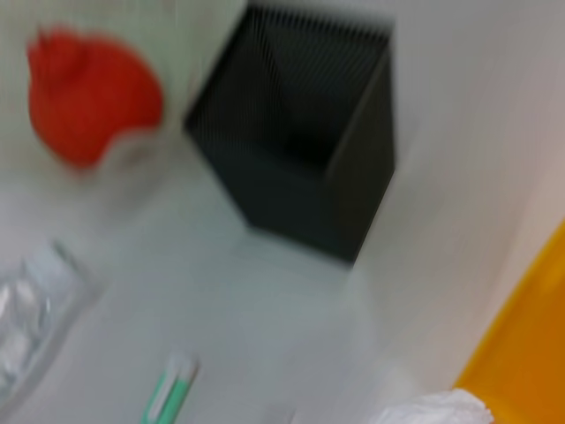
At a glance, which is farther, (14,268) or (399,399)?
(14,268)

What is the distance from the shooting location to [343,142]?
0.222m

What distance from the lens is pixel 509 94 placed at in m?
0.335

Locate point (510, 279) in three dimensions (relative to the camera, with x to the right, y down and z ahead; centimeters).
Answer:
(11.9, 3.6, 29.0)

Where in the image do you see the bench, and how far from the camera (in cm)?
[265,310], 31.3 cm

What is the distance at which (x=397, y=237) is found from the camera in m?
0.313

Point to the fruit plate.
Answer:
(133,155)

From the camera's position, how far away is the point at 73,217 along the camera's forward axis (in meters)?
0.368

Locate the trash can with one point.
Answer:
(525, 345)

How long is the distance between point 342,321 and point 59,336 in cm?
17.6

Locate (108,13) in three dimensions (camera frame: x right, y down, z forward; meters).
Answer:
(-0.140, -0.155, 0.419)

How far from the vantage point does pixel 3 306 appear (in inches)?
13.74

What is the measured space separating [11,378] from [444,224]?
0.909ft

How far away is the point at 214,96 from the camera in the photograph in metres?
0.253

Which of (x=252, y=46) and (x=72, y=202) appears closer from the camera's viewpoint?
(x=252, y=46)

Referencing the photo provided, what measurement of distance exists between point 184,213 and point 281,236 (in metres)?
0.073

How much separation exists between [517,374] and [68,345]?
256 mm

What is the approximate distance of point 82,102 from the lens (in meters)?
0.330

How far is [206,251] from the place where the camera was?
336 mm

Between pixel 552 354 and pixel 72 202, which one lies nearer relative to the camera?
pixel 552 354
